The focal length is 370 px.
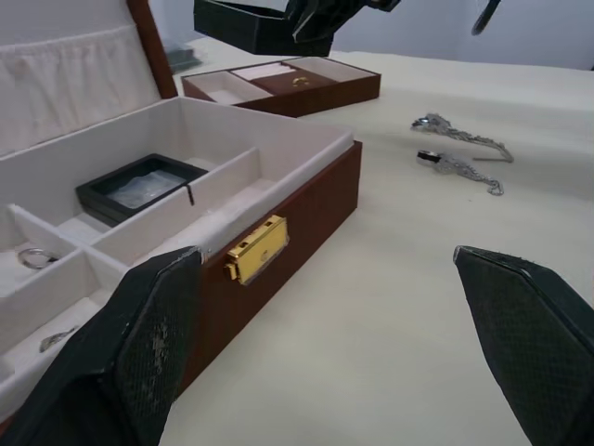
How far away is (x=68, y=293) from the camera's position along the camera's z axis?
0.590 ft

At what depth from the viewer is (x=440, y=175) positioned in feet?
0.981

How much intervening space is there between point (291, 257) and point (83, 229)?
0.477 ft

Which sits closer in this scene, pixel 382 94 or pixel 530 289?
pixel 530 289

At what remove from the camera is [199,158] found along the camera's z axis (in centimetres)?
31.2

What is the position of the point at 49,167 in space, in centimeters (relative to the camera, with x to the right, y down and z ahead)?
(-15.9, -3.4, 23.1)

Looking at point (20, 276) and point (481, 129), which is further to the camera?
point (481, 129)

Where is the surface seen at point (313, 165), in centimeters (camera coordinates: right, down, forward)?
(0.8, -3.0, 19.8)

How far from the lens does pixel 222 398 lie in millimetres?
150

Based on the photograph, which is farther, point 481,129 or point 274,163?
point 481,129

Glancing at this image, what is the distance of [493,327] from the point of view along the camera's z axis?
82 millimetres

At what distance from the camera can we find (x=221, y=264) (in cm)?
14.7

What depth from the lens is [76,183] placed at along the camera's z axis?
0.246 meters

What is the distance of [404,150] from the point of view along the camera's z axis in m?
0.339

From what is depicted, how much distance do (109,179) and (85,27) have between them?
11.3cm

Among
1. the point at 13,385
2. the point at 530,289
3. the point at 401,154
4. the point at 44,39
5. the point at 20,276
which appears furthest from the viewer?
the point at 401,154

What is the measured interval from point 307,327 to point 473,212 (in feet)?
0.493

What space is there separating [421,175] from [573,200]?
106 mm

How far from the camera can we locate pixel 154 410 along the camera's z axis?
0.222ft

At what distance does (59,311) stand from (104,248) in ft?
0.119

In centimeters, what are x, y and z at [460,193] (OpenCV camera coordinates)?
(12.2, -2.1, 27.3)

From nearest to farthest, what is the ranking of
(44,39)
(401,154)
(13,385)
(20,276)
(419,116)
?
(13,385) < (20,276) < (44,39) < (401,154) < (419,116)

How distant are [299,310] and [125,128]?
0.189 metres
